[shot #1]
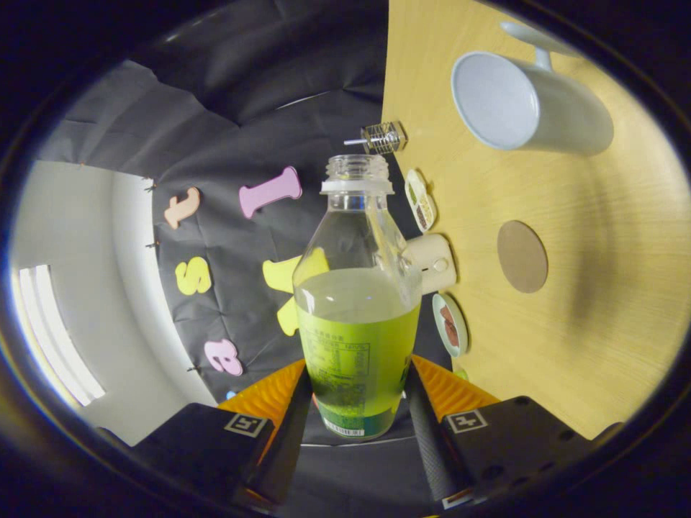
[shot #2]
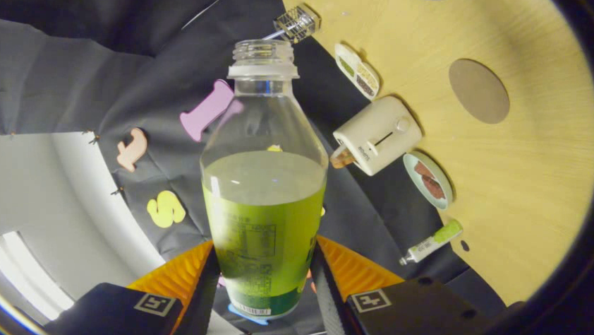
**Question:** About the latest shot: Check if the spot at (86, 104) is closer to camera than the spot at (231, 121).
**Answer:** no

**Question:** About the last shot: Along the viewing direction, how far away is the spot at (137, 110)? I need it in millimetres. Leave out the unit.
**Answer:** 851

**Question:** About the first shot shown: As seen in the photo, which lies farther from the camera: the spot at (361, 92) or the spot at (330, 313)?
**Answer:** spot at (361, 92)

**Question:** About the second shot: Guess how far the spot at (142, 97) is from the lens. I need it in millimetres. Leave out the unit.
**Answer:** 826

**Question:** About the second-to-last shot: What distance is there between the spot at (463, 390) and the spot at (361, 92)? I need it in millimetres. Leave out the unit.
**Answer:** 1067

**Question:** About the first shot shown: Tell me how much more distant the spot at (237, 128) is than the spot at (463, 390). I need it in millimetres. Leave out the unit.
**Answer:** 719

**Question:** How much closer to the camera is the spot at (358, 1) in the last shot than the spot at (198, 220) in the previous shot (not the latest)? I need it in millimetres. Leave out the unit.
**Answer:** 590

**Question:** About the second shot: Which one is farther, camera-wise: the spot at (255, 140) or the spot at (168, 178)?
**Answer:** spot at (168, 178)

